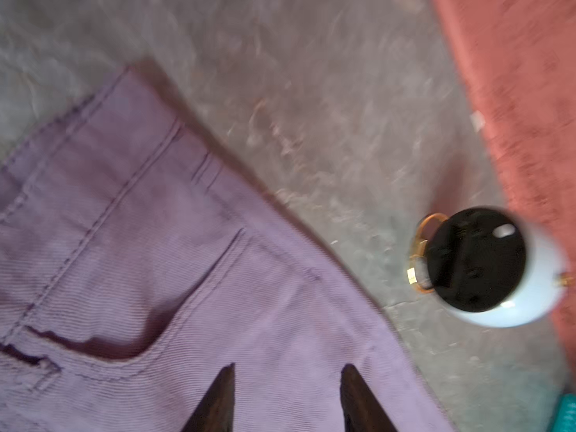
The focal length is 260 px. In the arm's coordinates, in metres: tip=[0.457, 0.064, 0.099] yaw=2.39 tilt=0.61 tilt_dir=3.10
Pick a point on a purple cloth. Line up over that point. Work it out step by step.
Purple cloth: at (112, 271)
Going straight down, the gripper lands at: (221, 303)
Error right in the image ≈ -0.058 m
Error up in the image ≈ 0.027 m
Image right, in the arm's axes = (cos(yaw), sin(yaw)) = (cos(2.39), sin(2.39)) = (-0.731, 0.683)
Image up, in the arm's axes = (-sin(yaw), cos(yaw)) = (-0.683, -0.731)
Move = error right × image right + error up × image up = -0.058 × (-0.731, 0.683) + 0.027 × (-0.683, -0.731) = (0.024, -0.059) m
New position = tip + move = (0.457, 0.064) + (0.024, -0.059) = (0.481, 0.005) m
Length of the move = √(0.024² + (-0.059)²) = 0.064 m
Lined up to begin with (within 0.02 m)? 0.064 ≥ 0.02, so no
